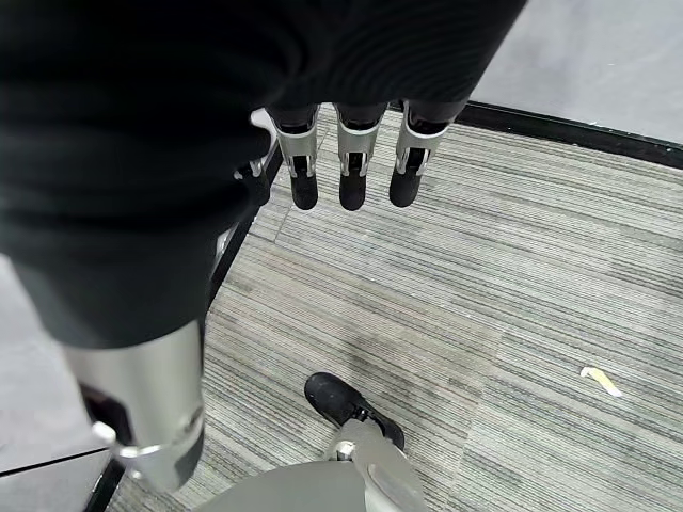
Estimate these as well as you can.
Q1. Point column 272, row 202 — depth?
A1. About 78.9 cm.

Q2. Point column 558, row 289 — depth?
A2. About 57.6 cm.

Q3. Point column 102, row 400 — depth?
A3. About 7.6 cm.

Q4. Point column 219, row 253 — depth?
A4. About 71.0 cm.

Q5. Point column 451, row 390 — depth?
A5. About 56.6 cm.

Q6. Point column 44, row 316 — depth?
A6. About 6.0 cm.

